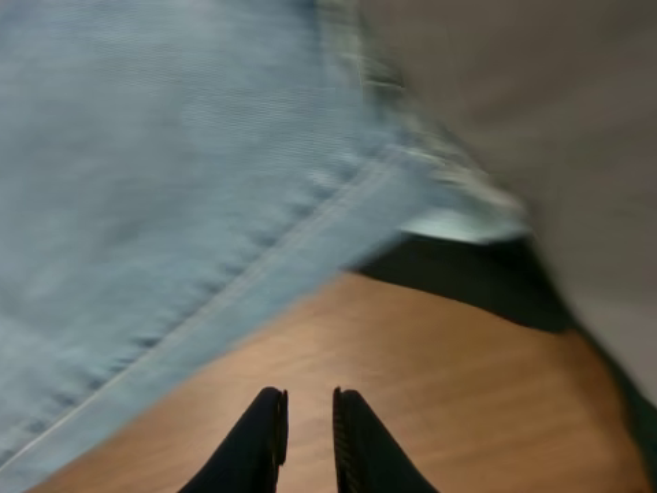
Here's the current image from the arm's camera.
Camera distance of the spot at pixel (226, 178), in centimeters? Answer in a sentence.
The spot at pixel (226, 178) has a depth from the camera of 15.9 cm.
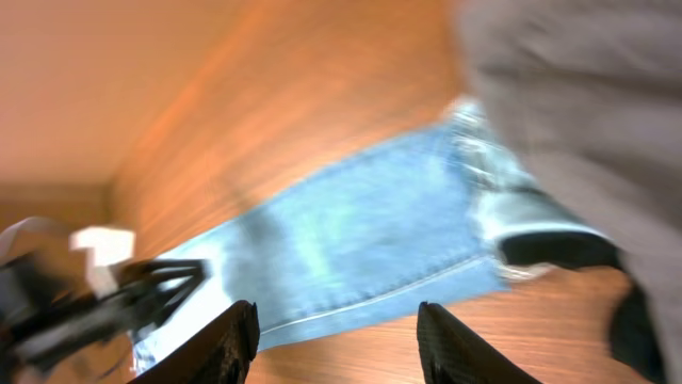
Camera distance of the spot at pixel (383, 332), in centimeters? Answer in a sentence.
The spot at pixel (383, 332) has a depth from the camera of 30.3 cm.
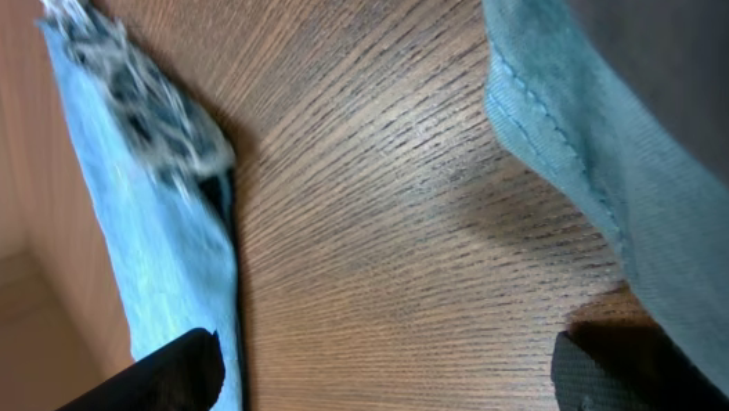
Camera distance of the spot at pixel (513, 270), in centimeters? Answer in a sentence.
The spot at pixel (513, 270) has a depth from the camera of 9.7 cm.
